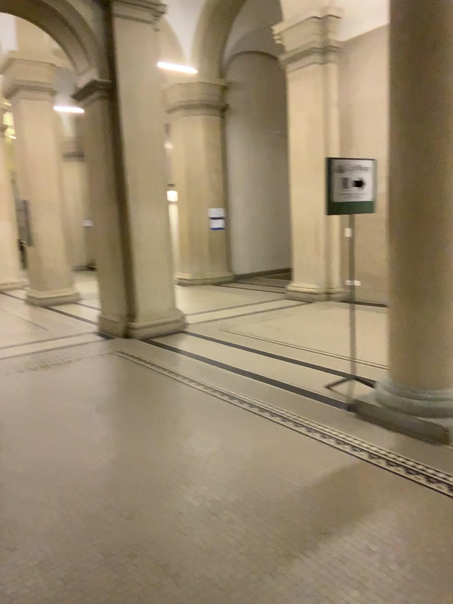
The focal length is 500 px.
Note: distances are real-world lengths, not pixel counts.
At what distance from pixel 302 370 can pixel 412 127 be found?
239 cm

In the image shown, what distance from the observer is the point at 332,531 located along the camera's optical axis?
226 centimetres

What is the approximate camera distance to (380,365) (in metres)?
4.65

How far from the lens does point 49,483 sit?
2822mm

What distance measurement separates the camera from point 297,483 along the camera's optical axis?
268 cm

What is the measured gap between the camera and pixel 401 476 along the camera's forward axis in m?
2.71

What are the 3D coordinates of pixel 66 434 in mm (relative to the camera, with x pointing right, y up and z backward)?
(-1112, -968, -3504)

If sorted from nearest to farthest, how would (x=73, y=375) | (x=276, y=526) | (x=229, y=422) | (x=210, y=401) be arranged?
(x=276, y=526) → (x=229, y=422) → (x=210, y=401) → (x=73, y=375)

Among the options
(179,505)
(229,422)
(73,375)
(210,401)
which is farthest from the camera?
(73,375)

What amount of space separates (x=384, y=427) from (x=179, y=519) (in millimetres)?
1599

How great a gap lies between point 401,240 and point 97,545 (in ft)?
8.51

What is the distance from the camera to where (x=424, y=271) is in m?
3.14

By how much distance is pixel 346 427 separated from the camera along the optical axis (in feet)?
11.1

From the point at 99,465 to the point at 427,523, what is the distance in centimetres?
183

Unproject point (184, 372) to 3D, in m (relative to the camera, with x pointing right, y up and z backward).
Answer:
(-0.40, -0.75, -4.84)

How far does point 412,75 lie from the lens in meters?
3.09

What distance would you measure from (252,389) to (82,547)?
224 centimetres

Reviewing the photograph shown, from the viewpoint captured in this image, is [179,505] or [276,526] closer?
[276,526]

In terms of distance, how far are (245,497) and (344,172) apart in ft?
7.63

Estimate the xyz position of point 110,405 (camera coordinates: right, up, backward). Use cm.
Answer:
(-92, -89, -403)

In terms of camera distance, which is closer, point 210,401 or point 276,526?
point 276,526

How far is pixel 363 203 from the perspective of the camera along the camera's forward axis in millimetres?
3709

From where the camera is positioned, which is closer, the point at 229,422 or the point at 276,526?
the point at 276,526
